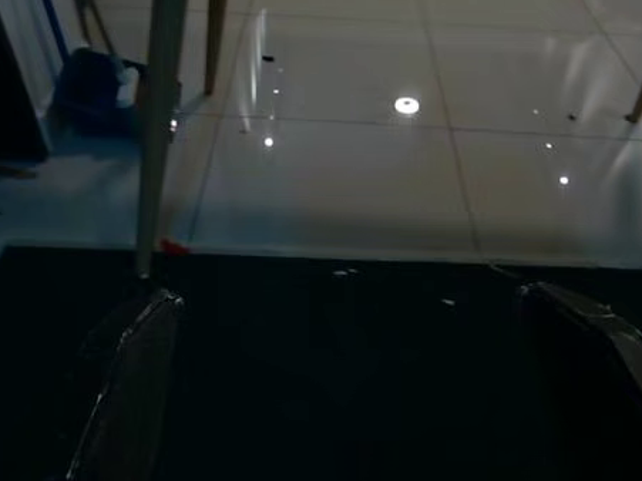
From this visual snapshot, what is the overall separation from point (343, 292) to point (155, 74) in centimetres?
49.3

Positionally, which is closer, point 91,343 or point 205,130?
point 91,343

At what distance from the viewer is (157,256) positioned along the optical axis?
3.644ft

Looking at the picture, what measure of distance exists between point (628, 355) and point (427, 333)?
3.141 ft

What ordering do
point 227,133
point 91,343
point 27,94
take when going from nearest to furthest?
point 91,343 → point 27,94 → point 227,133

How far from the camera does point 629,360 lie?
8.0 centimetres

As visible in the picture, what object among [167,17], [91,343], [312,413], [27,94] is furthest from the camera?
[27,94]

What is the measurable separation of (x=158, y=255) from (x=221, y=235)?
0.13 metres

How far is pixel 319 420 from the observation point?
904 mm

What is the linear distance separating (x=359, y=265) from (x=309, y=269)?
3.77 inches

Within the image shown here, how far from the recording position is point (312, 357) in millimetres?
975

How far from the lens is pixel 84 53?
137.3cm

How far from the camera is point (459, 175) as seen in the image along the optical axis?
132.5 cm

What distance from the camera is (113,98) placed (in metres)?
1.31

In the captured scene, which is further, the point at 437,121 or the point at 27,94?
the point at 437,121

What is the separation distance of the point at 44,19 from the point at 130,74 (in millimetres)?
209

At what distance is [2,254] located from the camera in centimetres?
109.4

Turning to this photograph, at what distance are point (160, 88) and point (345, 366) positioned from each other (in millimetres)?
522

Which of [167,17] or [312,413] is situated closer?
[167,17]

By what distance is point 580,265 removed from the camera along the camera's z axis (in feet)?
3.77

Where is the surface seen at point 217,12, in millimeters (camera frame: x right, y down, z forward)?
(-231, -508, 1294)

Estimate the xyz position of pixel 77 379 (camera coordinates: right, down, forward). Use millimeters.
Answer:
(-33, 19, 78)

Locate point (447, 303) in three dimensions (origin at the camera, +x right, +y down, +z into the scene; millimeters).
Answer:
(228, 114, 1064)
